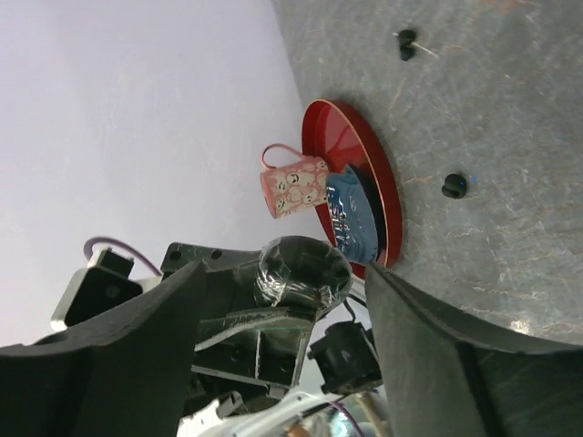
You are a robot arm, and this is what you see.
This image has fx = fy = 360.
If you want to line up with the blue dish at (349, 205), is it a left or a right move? right
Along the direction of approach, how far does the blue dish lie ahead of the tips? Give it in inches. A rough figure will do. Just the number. 12
